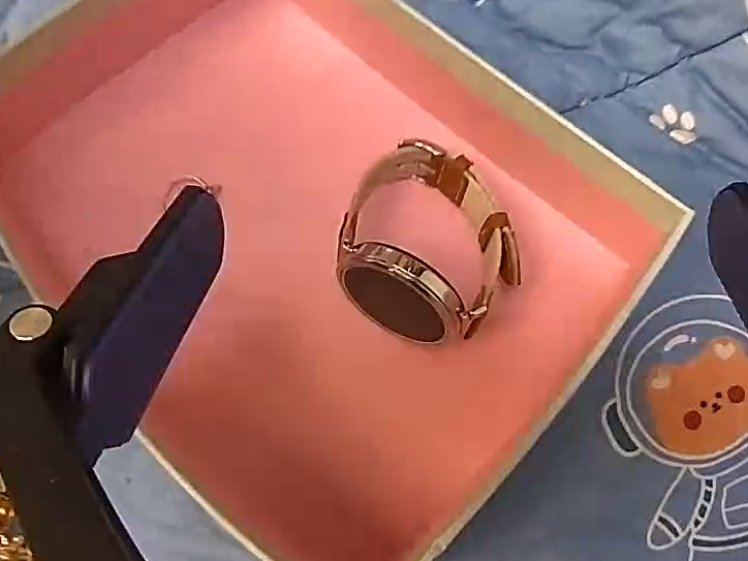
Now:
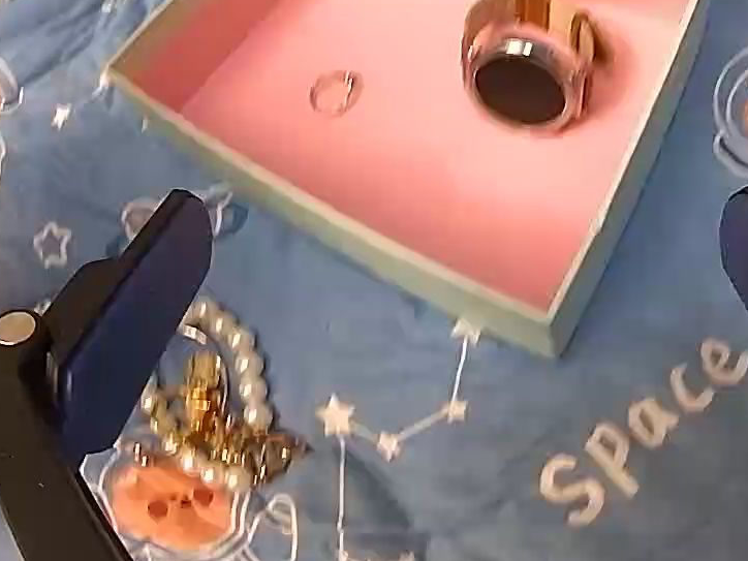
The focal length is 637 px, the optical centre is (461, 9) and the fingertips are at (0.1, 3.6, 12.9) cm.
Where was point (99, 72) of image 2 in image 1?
out of view
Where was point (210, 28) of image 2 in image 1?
[81, 63]
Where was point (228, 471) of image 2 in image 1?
out of view
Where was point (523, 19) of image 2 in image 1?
[432, 184]
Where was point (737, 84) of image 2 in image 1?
[652, 341]
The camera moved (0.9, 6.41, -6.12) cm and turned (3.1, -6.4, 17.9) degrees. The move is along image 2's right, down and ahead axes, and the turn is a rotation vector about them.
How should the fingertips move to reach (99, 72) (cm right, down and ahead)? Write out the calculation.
Same point in image 1: out of view, so can't triangulate
Depth by eye ≈ 28.5 cm
Right of the camera ≈ -18.4 cm
Down from the camera ≈ 3.2 cm
From the fingertips = (right, down, depth) − fingertips = (-18.4, 3.2, 28.5) − (0.1, 3.6, 12.9) = (-18.5, -0.4, 15.6) cm
Between the fingers? no
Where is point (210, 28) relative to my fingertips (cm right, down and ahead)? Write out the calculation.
Same point in image 1: (81, 63)
Lens distortion: too large to triangulate
Depth by eye ≈ 27.4 cm
Right of the camera ≈ -11.5 cm
Down from the camera ≈ 0.9 cm
From the fingertips = (right, down, depth) − fingertips = (-11.5, 0.9, 27.4) − (0.1, 3.6, 12.9) = (-11.6, -2.7, 14.5) cm
Between the fingers? no
